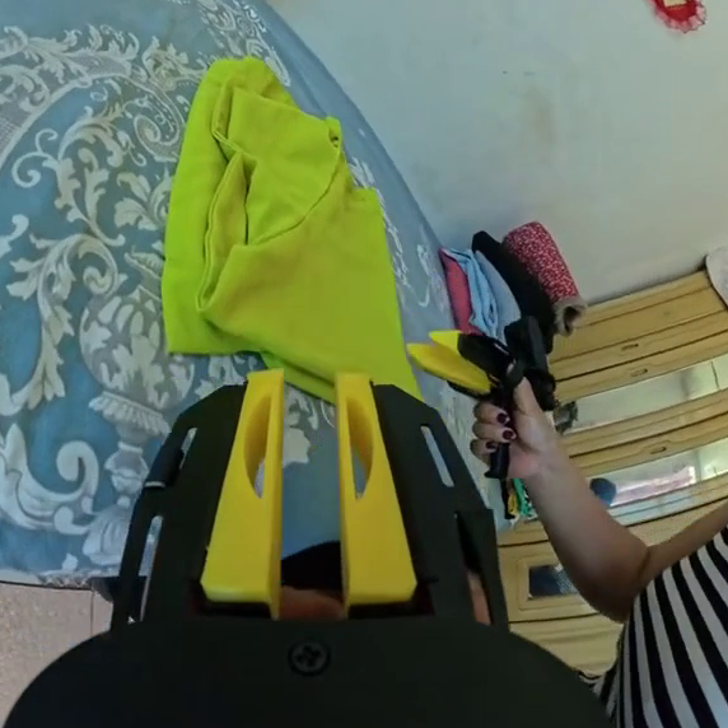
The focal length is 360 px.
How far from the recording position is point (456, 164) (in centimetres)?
102.4

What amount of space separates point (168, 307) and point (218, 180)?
0.12 meters

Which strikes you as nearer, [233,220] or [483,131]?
[233,220]

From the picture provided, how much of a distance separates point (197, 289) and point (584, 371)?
186.7 centimetres

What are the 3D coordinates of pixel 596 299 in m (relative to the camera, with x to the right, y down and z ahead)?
(1.272, -0.359, 1.740)

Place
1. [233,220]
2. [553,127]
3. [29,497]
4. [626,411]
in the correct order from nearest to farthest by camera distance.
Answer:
[29,497], [233,220], [553,127], [626,411]

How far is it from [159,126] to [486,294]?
1.01 metres

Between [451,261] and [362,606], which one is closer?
[362,606]

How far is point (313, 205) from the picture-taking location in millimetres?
313

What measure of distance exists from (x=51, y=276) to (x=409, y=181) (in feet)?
3.67

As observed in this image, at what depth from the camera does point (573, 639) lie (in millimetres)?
1220

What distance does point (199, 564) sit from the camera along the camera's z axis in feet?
0.19

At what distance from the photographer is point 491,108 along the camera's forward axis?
860 millimetres

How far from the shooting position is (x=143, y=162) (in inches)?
7.64

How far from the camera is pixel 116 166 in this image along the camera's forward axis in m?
0.17

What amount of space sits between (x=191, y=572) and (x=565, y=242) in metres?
1.66

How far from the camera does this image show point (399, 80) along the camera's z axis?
77.9cm

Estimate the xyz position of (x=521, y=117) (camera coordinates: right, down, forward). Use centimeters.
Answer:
(48.7, -72.5, 88.1)

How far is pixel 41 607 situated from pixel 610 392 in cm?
218.8

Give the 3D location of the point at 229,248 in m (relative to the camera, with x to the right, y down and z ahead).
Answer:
(-0.085, -0.076, 0.216)

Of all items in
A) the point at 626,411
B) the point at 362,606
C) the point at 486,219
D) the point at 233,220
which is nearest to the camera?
the point at 362,606

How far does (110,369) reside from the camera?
0.14 metres

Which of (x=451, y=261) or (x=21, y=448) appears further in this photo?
(x=451, y=261)
